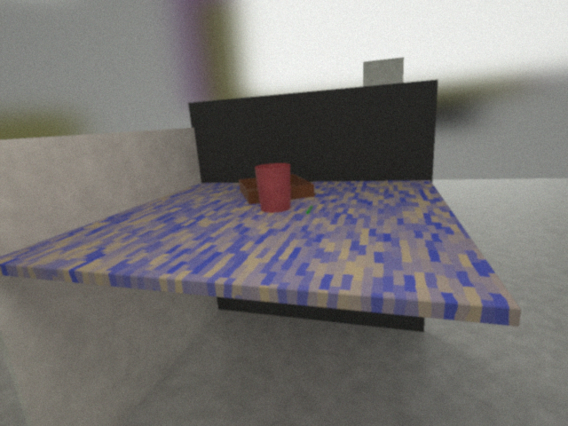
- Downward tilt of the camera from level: 15 deg
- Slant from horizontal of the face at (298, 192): 90 deg
